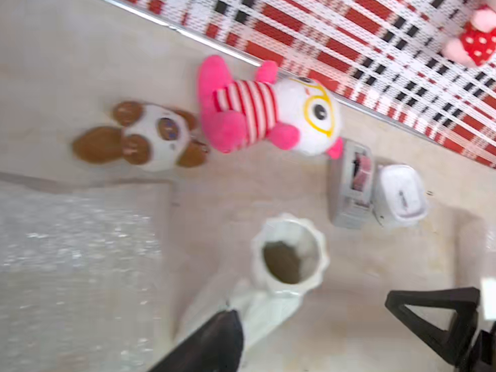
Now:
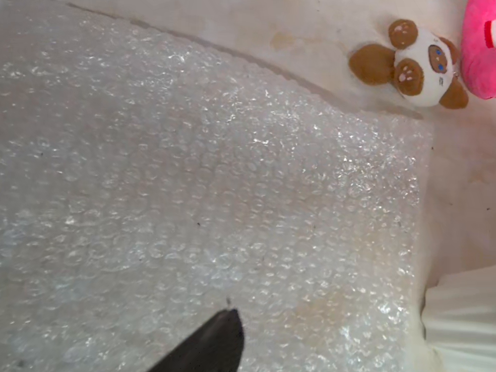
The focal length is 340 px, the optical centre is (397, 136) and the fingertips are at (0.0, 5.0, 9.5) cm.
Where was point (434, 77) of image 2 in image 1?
[165, 145]
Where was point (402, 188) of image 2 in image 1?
[139, 246]
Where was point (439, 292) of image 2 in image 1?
[184, 319]
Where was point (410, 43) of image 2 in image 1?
[135, 120]
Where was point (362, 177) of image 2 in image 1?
[89, 248]
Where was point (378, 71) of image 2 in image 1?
[106, 149]
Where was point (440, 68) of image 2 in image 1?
[172, 136]
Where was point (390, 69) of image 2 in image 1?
[118, 145]
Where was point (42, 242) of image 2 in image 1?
out of view
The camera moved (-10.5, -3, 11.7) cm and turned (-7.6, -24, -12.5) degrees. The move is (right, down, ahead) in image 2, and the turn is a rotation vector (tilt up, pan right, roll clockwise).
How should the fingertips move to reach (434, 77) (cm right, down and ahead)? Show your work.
In image 1: (165, 145)
Lens distortion: small
Corrected for the turn = (165, 145) rotated by (7.6, 24, 12.5) degrees = (340, 73)
Parallax in x = 340 − 434 = -94 px
Pixels from centre = 340 − 397 = -57 px
Depth = (focal length × move right − pixels from centre × move ahead) ÷ parallax = (340 × (-10.5) − (-57) × 11.7) ÷ (-94) = (-3570 − (-666.9)) ÷ (-94) = -2903.1 ÷ (-94) = 30.9 cm
Right of the camera ≈ 3.4 cm
Down from the camera ≈ -5.0 cm
Offset = (right, down, depth) − fingertips = (3.4, -5.0, 30.9) − (0.0, 5.0, 9.5) = (3.4, -10.0, 21.4) cm
Between the fingers? no
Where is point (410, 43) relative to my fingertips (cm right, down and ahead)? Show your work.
In image 1: (135, 120)
Lens distortion: small
Corrected for the turn = (135, 120) rotated by (7.6, 24, 12.5) degrees = (323, 48)
Parallax in x = 323 − 410 = -87 px
Pixels from centre = 323 − 397 = -74 px
Depth = (focal length × move right − pixels from centre × move ahead) ÷ parallax = (340 × (-10.5) − (-74) × 11.7) ÷ (-87) = (-3570 − (-865.8)) ÷ (-87) = -2704.2 ÷ (-87) = 31.1 cm
Right of the camera ≈ 1.1 cm
Down from the camera ≈ -8.0 cm
Offset = (right, down, depth) − fingertips = (1.1, -8.0, 31.1) − (0.0, 5.0, 9.5) = (1.1, -13.0, 21.6) cm
Between the fingers? no
